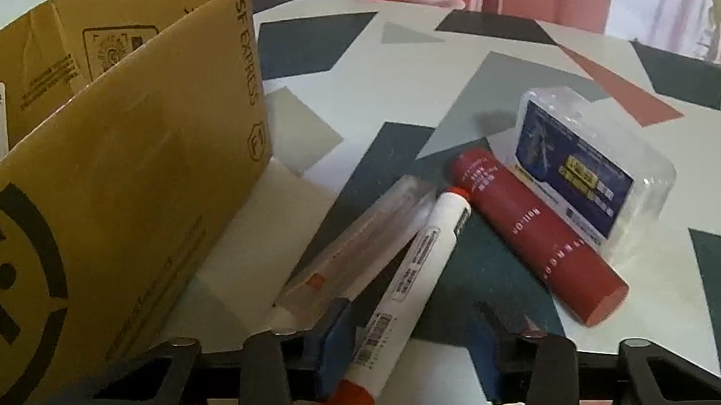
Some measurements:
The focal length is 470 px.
If the blue label were picked up and set down at the box at pixel <139, 140>, it would have traveled across the image to the left.
Considering only the image's vertical axis, the way the blue label lies from the red cylinder is up.
The side of the image the box at pixel <139, 140> must move toward to reach the red cylinder is the right.
The vertical direction in the picture that takes the box at pixel <139, 140> to the red cylinder is down.
